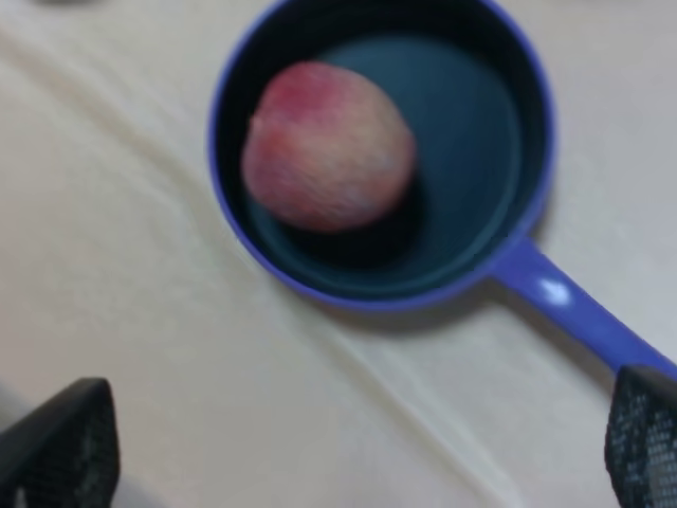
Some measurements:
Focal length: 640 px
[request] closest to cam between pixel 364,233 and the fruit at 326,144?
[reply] The fruit at 326,144.
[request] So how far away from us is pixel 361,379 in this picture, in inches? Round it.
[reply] 12 in.
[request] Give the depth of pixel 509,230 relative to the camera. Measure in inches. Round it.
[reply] 11 in.
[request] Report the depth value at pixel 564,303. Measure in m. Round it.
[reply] 0.27 m.
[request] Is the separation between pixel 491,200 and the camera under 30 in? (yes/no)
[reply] Yes.
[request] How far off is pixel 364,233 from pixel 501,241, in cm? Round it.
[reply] 6 cm.
